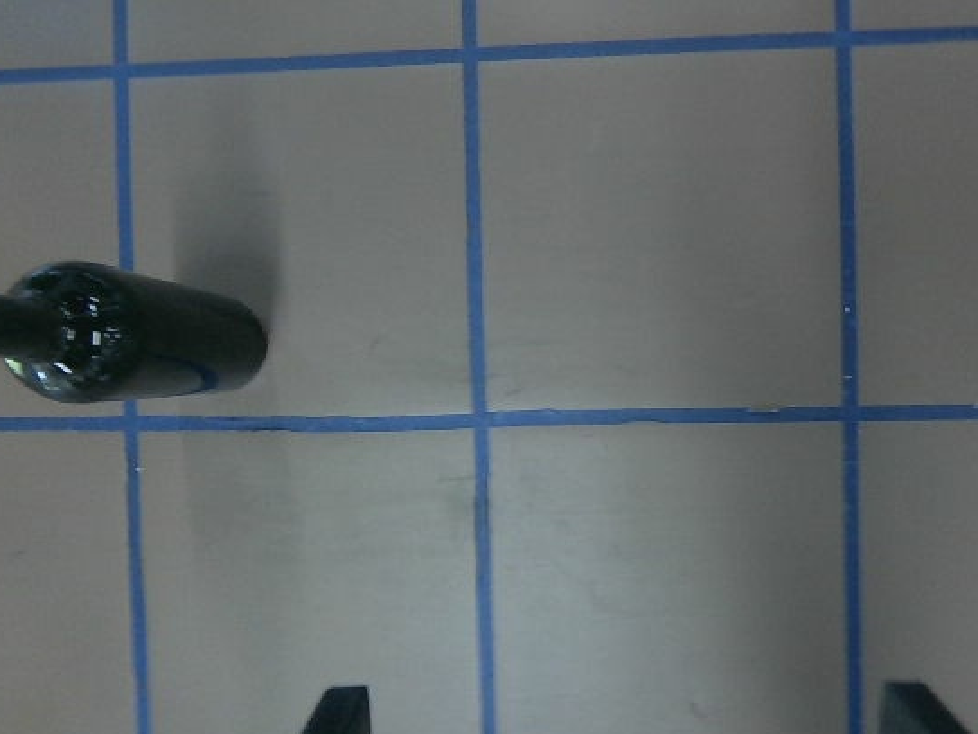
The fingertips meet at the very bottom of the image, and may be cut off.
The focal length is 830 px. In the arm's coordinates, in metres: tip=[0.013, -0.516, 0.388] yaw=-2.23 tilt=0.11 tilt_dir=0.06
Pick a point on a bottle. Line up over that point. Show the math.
Bottle: at (85, 330)
Spot straight below the gripper: (619, 479)
Gap right in the image ≈ -0.255 m
Gap up in the image ≈ 0.091 m
Image right, in the arm's axes = (cos(yaw), sin(yaw)) = (cos(-2.23), sin(-2.23)) = (-0.612, -0.790)
Image up, in the arm's axes = (-sin(yaw), cos(yaw)) = (0.790, -0.612)
Move = gap right × image right + gap up × image up = -0.255 × (-0.612, -0.790) + 0.091 × (0.790, -0.612) = (0.228, 0.146) m
New position = tip + move = (0.013, -0.516) + (0.228, 0.146) = (0.241, -0.370) m
Distance to move = √(0.228² + 0.146²) = 0.271 m
Lined up to begin with (within 0.02 m)? 0.271 ≥ 0.02, so no
